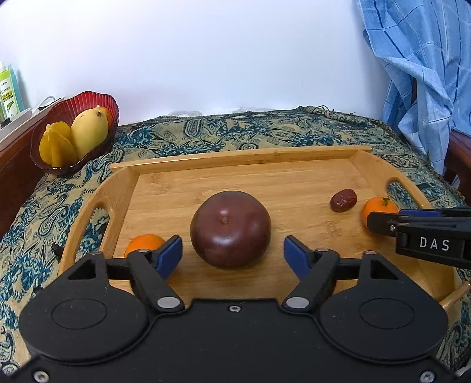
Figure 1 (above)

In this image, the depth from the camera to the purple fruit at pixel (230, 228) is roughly 153mm.
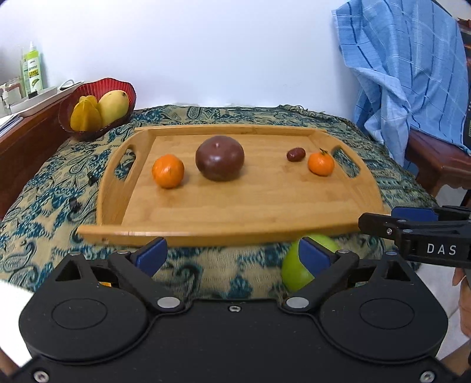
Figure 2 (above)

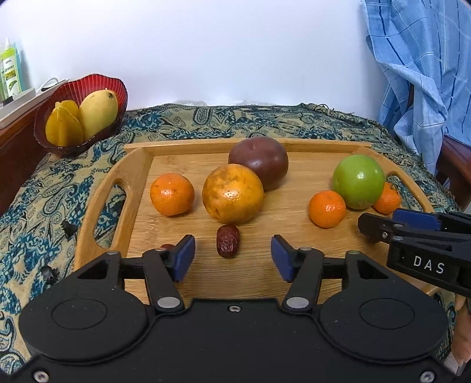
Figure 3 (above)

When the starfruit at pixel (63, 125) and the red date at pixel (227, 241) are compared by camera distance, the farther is the starfruit.
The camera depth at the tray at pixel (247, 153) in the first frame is 278mm.
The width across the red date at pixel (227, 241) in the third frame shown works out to 19mm.
